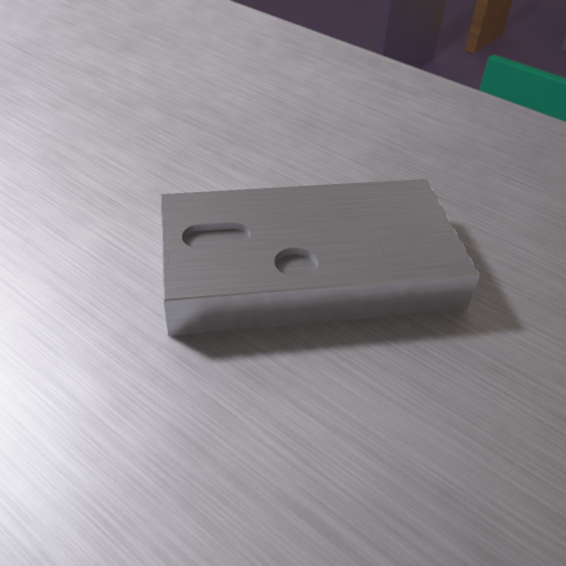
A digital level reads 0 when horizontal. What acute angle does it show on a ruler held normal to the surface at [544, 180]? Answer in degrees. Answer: 90
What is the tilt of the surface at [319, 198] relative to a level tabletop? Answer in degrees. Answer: 0
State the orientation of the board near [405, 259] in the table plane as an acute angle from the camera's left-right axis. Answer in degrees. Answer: 9
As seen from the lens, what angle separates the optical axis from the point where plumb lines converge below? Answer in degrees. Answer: 46
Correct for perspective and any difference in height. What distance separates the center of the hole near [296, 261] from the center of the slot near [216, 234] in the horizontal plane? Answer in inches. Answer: 1.3
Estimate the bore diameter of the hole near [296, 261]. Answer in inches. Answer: 0.7
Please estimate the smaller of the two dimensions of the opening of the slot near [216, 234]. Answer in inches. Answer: 0.6
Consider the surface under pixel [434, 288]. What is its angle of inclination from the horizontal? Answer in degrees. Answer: 90
